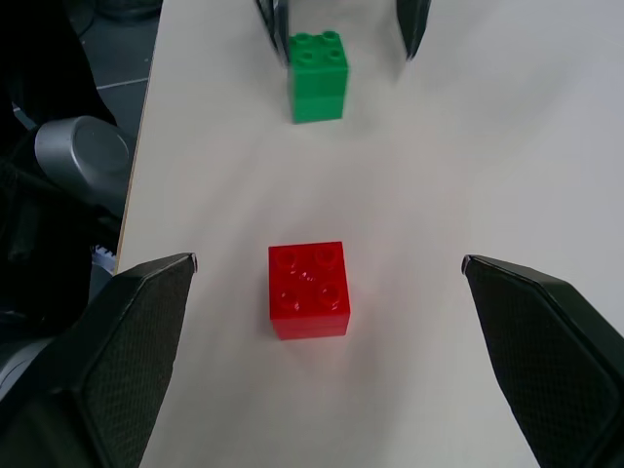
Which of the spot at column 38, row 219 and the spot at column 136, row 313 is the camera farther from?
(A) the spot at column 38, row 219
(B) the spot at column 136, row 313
A
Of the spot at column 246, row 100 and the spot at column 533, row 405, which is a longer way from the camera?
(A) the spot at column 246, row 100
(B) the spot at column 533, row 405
A
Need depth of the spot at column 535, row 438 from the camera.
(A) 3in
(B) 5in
A
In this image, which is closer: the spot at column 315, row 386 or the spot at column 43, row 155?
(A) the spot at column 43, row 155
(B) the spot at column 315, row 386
B
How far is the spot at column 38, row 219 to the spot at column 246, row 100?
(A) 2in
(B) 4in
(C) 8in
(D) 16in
C
